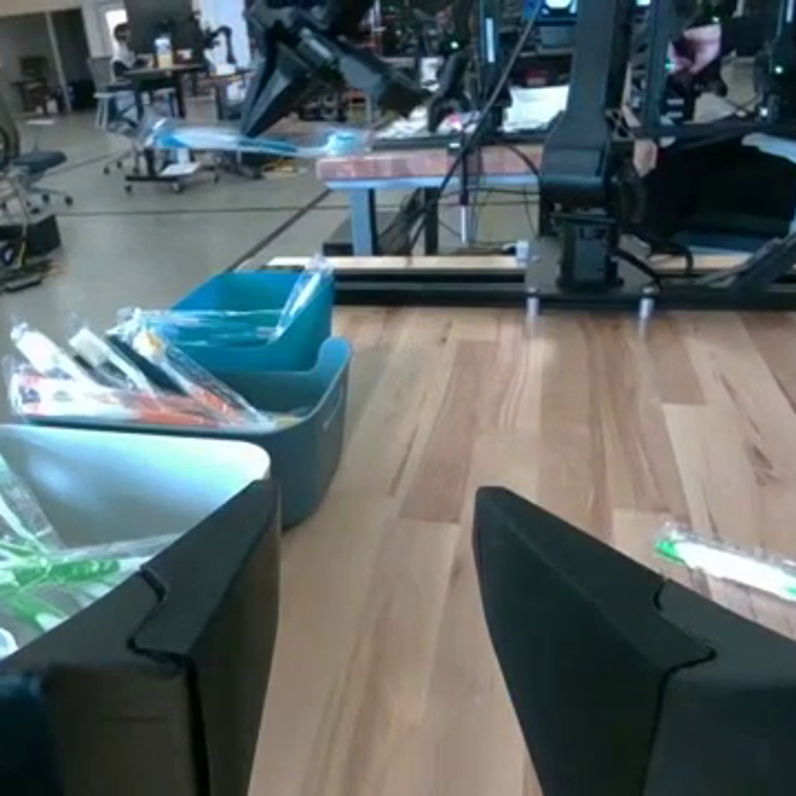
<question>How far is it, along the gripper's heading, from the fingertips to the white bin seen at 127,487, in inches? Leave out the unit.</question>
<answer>10.9</answer>
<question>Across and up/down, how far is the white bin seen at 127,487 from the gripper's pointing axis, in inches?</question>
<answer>left 4.8; down 5.2</answer>
